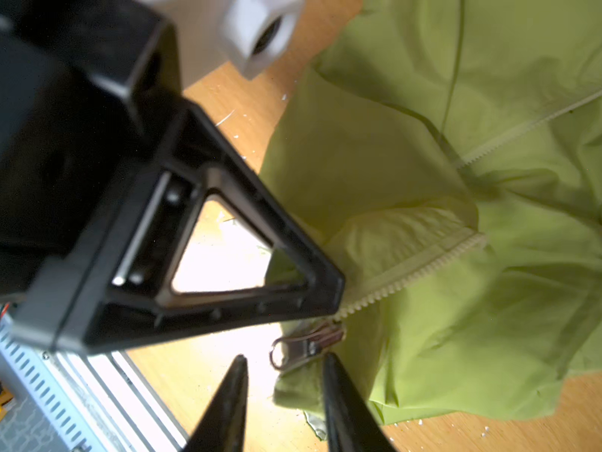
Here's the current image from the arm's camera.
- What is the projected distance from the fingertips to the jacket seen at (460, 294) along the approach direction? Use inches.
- 4.1 in.
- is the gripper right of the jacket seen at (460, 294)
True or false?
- False.
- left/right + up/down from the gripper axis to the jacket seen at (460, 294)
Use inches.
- 6.2 in to the right, 2.4 in down.
